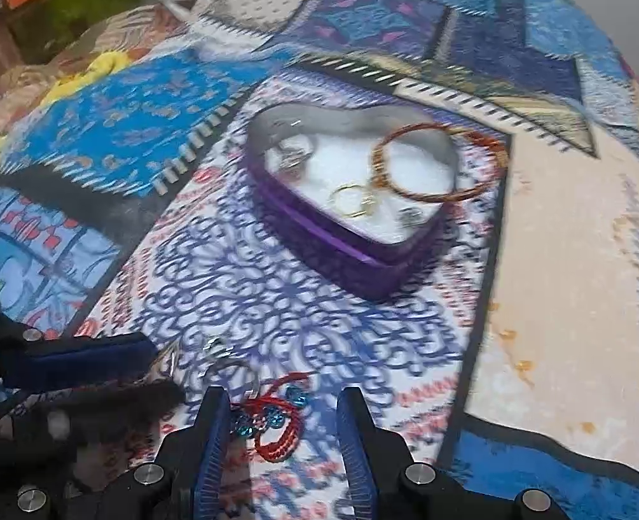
### Depth reading at the surface at (x=407, y=313) in centimetres? No need to be exact.
15 cm

### How far is the surface at (x=407, y=313) away from the surface at (x=515, y=182) in centimetres? No need to be exact.
12 cm

### Please compute the straight-line distance between the surface at (x=315, y=293) and the surface at (x=266, y=236). [centimetres] No need to be exact.
4 cm

### I want to know how far the surface at (x=515, y=182) is from the camera. [centimetres] No need to be exact.
21 cm

### Along the viewing direction, how far away is the surface at (x=266, y=236) in centimetres? No need to be exact.
17 cm

### How far away from the viewer does the surface at (x=203, y=4) sit in centimetres? No need to be exact.
54 cm

